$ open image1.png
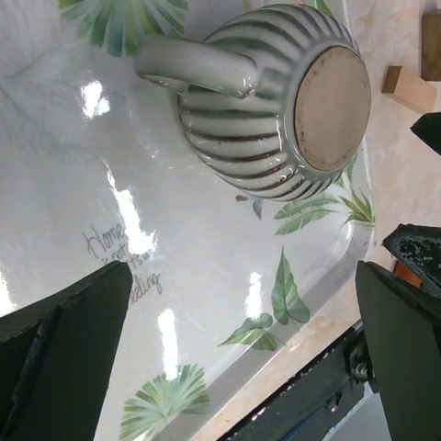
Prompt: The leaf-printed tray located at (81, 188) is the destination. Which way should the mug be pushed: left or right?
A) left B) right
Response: A

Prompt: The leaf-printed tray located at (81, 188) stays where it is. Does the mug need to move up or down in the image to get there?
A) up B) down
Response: B

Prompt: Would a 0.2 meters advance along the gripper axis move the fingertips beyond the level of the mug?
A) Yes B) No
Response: A

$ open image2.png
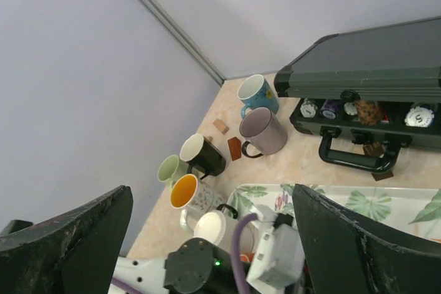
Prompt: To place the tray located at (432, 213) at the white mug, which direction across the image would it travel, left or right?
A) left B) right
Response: A

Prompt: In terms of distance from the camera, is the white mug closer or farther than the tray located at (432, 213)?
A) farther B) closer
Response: A

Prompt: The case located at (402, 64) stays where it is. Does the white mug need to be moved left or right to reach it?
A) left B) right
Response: B

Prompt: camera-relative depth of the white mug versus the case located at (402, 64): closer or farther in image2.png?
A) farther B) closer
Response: A

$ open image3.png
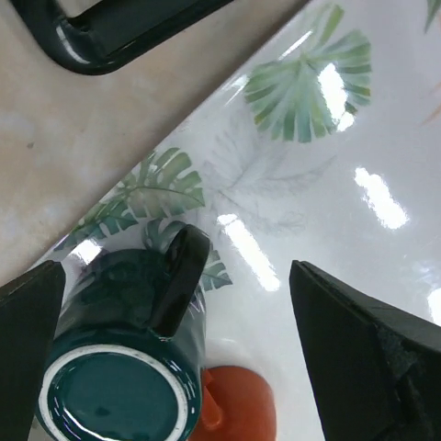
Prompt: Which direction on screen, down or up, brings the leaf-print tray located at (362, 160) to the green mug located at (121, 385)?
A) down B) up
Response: A

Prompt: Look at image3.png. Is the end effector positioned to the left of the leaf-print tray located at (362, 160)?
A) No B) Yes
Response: B

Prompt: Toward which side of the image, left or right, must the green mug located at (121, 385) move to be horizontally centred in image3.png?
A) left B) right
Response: B

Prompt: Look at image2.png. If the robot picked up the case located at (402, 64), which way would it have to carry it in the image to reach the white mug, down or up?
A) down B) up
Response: A

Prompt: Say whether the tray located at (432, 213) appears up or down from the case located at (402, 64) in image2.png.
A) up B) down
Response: B

